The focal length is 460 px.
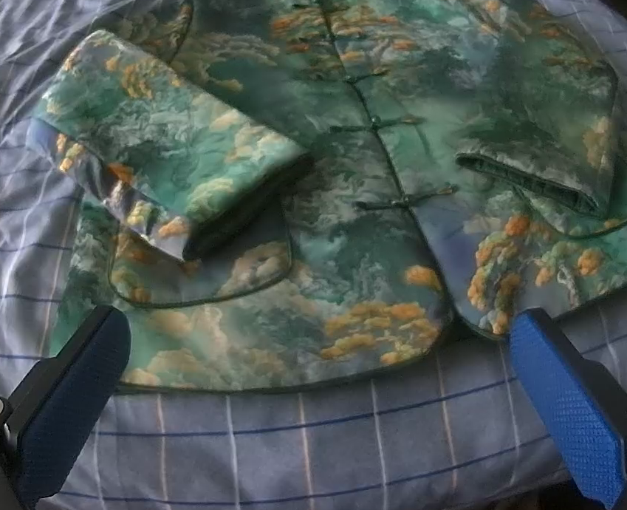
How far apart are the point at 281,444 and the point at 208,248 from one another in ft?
0.469

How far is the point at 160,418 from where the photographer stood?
273 mm

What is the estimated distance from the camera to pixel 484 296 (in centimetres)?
29.7

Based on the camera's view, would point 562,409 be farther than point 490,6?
No

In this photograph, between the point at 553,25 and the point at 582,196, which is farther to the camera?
the point at 553,25

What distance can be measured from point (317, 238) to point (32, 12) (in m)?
0.693

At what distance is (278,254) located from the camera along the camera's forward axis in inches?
12.75

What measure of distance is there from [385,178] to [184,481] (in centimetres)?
27.2

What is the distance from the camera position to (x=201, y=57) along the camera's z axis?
46.1 cm

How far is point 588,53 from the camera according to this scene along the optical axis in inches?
17.29

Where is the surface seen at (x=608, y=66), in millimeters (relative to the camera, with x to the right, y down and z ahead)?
(353, -210, 427)

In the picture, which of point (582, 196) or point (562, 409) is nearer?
point (562, 409)

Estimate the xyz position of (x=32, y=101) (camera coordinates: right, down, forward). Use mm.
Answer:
(-342, -171, 455)

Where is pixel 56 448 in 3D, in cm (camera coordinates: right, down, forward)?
(-5.0, 4.0, 7.5)

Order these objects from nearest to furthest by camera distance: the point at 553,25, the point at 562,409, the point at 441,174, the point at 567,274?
the point at 562,409, the point at 567,274, the point at 441,174, the point at 553,25

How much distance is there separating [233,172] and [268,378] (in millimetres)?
153

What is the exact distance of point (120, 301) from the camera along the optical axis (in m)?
0.302

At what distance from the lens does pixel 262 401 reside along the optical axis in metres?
0.281

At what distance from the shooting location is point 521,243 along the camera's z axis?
32.1 centimetres

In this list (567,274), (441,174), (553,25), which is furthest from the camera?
(553,25)

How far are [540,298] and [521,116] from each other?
0.684ft

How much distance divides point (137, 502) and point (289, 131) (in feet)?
1.071

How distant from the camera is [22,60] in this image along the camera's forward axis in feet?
1.576
